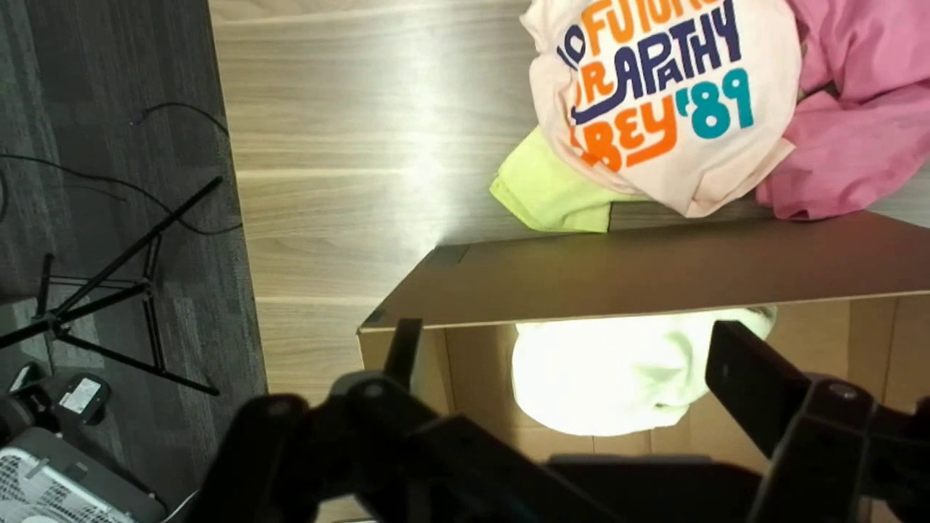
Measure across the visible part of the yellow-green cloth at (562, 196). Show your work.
True size ~ 13.5 cm
Endpoints: (506, 159), (607, 225)
Size in the image = sqrt((607 - 506)**2 + (225 - 159)**2) = 121 px
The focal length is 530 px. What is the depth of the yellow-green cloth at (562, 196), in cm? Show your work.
Depth = focal length * true size / size in the image = 530 * 13.5 / 121 = 59.1 cm
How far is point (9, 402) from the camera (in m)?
1.695
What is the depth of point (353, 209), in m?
0.653
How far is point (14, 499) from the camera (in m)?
1.706
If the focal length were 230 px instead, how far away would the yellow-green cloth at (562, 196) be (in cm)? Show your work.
Depth = focal length * true size / size in the image = 230 * 13.5 / 121 = 25.7 cm
